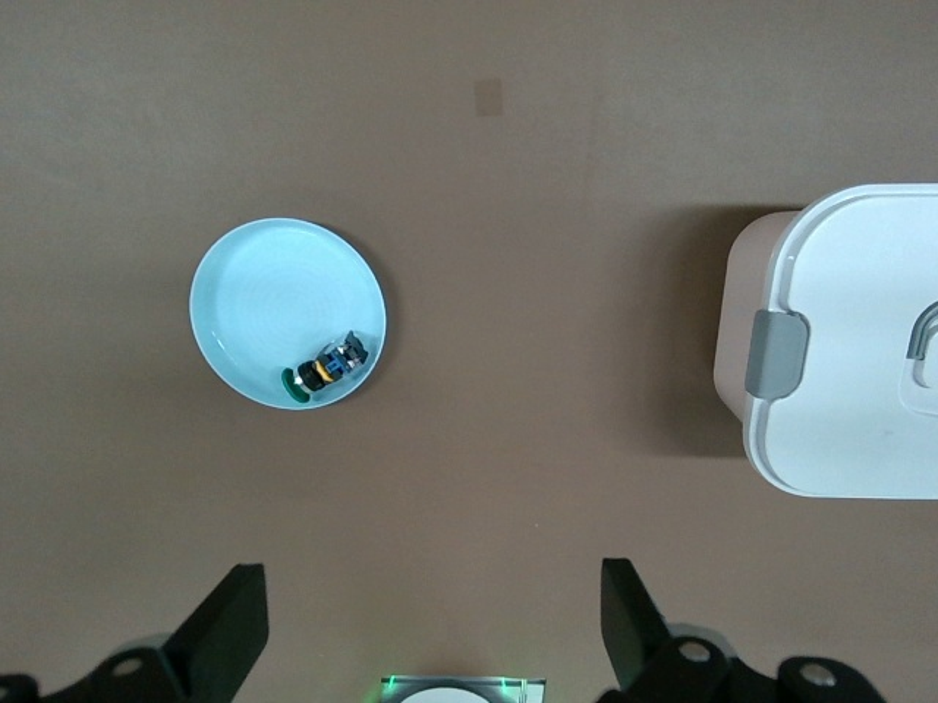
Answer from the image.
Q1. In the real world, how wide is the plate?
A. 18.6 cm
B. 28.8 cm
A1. A.

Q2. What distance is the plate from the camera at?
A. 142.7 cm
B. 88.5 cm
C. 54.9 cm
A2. C.

